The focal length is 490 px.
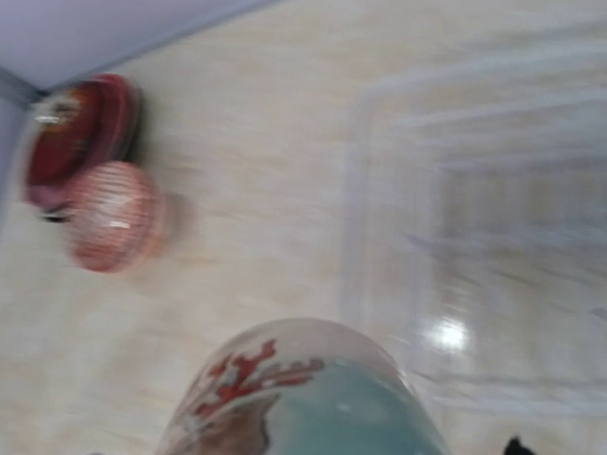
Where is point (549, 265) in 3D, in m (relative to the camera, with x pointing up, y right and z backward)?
(-0.027, 0.174, -0.324)

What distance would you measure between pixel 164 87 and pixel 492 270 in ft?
1.60

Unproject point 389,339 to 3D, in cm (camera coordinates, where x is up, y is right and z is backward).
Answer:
(-8.6, 6.6, -36.7)

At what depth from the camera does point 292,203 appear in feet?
1.50

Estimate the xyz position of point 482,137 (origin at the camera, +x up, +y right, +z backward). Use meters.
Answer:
(0.073, 0.146, -0.382)

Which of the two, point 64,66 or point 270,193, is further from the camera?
point 64,66

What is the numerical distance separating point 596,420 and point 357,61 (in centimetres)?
37.7

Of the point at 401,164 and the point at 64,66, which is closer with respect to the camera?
the point at 401,164

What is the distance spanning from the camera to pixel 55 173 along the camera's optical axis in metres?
0.60

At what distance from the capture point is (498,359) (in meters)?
0.32

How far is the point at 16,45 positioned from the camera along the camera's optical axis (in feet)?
2.40

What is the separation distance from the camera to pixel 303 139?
476mm

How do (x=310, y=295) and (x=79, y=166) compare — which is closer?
(x=310, y=295)

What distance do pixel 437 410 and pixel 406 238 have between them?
0.14 m

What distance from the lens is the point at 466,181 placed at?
0.38 metres

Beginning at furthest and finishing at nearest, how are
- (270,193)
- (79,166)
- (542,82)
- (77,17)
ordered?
(77,17) → (79,166) → (270,193) → (542,82)

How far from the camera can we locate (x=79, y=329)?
1.847ft

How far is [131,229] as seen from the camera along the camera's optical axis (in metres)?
0.52

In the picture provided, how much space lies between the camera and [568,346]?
0.30m

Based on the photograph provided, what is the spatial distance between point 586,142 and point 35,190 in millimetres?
637

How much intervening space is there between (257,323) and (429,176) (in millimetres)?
198

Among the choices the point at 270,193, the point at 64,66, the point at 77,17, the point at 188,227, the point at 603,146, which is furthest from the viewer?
the point at 64,66

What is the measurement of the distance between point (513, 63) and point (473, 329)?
22.7 cm
